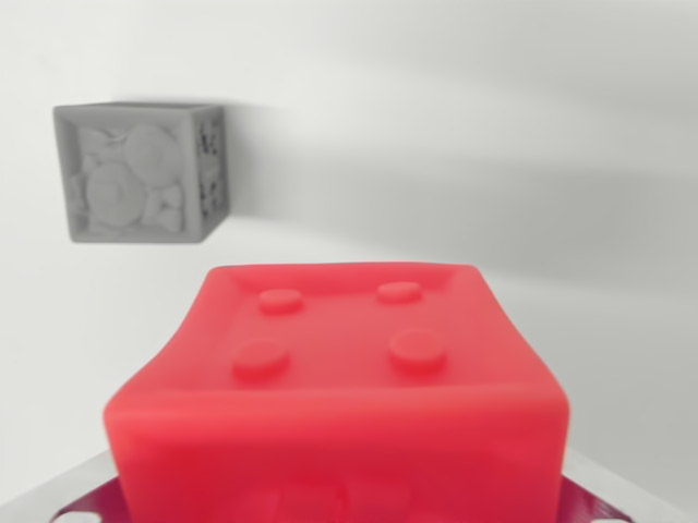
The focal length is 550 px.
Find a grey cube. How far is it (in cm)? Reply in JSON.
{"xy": [144, 171], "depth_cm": 22.3}
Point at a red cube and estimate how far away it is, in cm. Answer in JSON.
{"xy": [410, 369], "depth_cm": 7.4}
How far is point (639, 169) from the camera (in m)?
0.27
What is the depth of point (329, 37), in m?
0.26
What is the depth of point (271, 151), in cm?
27.0
